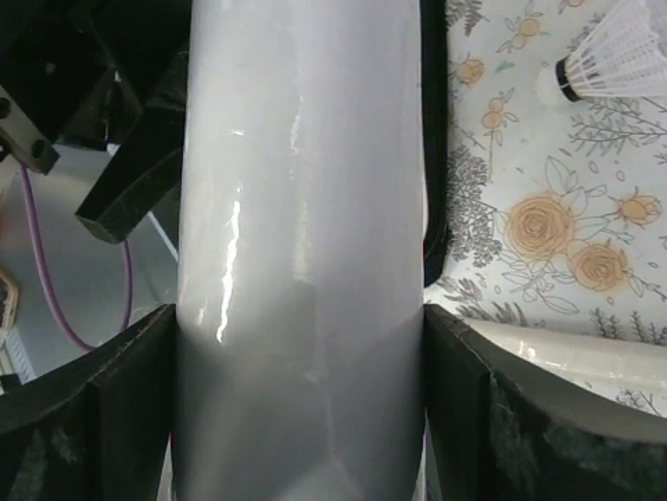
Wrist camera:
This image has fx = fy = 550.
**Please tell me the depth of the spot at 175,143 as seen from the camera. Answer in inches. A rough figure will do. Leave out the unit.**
8

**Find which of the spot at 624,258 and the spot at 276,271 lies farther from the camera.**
spot at 624,258

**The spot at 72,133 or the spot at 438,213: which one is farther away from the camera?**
spot at 438,213

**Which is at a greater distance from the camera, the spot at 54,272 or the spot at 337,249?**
spot at 54,272

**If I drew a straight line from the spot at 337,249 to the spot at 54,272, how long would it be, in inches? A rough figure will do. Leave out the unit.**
28

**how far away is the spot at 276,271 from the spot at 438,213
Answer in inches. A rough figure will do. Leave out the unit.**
11

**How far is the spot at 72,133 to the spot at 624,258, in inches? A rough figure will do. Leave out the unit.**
12

